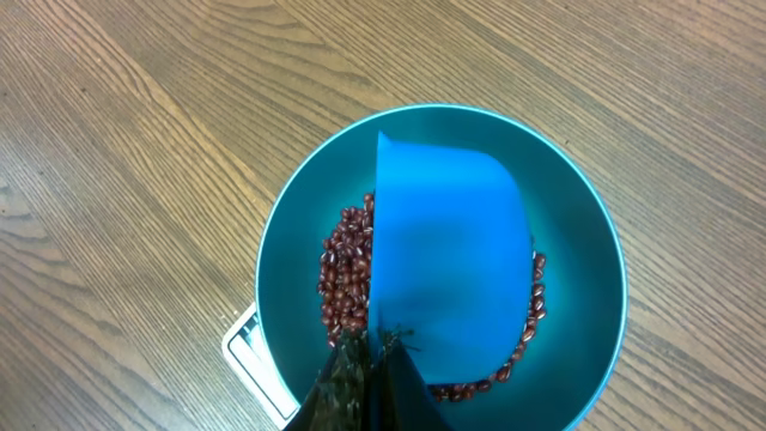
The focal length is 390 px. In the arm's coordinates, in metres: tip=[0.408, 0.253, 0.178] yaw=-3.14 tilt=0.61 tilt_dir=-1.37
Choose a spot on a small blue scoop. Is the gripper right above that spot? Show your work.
Small blue scoop: pixel (450, 293)
Where the gripper would land: (416, 307)
Offset right in the picture ≈ 0.018 m
Offset up in the picture ≈ 0.015 m
Picture right, in the arm's axes = (cos(yaw), sin(yaw)) = (cos(-3.14), sin(-3.14)) = (-1.000, -0.002)
Picture up, in the arm's axes = (-sin(yaw), cos(yaw)) = (0.002, -1.000)
Move = offset right × picture right + offset up × picture up = 0.018 × (-1.000, -0.002) + 0.015 × (0.002, -1.000) = (-0.018, -0.015) m
Target = tip + move = (0.408, 0.253) + (-0.018, -0.015) = (0.390, 0.238) m
Distance to move = √((-0.018)² + (-0.015)²) = 0.023 m
Lined up (within 0.02 m)? 0.023 ≥ 0.02, so no
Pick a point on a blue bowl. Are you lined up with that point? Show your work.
Blue bowl: pixel (548, 394)
Where the gripper would land: (416, 307)
Offset right in the picture ≈ 0.066 m
Offset up in the picture ≈ -0.033 m
Picture right, in the arm's axes = (cos(yaw), sin(yaw)) = (cos(-3.14), sin(-3.14)) = (-1.000, -0.002)
Picture up, in the arm's axes = (-sin(yaw), cos(yaw)) = (0.002, -1.000)
Move = offset right × picture right + offset up × picture up = 0.066 × (-1.000, -0.002) + (-0.033) × (0.002, -1.000) = (-0.066, 0.033) m
Target = tip + move = (0.408, 0.253) + (-0.066, 0.033) = (0.342, 0.286) m
Distance to move = √((-0.066)² + 0.033²) = 0.074 m
Lined up (within 0.02 m)? 0.074 ≥ 0.02, so no
